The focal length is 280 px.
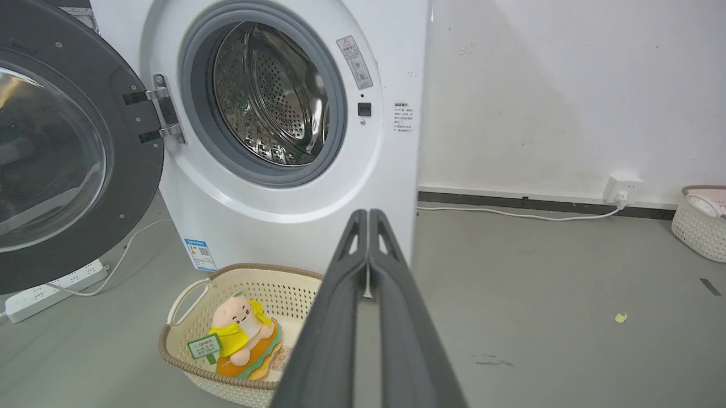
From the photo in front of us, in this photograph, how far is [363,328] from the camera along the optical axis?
63.0 centimetres

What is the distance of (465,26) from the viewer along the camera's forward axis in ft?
2.658

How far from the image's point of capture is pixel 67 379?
1.844 ft

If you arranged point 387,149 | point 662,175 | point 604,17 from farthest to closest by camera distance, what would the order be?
1. point 662,175
2. point 604,17
3. point 387,149

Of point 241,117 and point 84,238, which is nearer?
point 84,238

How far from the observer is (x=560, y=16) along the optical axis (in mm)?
743

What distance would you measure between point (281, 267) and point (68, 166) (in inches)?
16.10

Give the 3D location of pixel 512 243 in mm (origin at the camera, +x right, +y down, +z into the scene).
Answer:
(489, 140, 890)

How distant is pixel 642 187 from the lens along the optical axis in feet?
2.978

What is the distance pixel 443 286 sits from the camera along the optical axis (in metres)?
0.752

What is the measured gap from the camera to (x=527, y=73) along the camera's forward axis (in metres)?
0.830

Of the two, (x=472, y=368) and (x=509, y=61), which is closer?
(x=472, y=368)

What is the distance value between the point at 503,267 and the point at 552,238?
0.809 ft

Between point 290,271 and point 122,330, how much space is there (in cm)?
47.2

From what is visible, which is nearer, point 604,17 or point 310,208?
point 310,208

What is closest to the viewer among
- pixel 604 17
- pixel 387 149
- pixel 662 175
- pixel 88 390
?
pixel 387 149

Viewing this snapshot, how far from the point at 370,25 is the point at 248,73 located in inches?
17.22

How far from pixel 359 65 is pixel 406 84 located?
0.084 metres

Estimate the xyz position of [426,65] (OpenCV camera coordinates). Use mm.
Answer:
(97, -198, 408)

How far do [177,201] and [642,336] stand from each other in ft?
3.681

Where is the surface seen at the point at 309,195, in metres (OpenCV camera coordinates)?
(-0.107, -0.011, 0.590)

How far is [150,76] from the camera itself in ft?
1.775

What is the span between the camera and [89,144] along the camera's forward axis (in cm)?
43.4
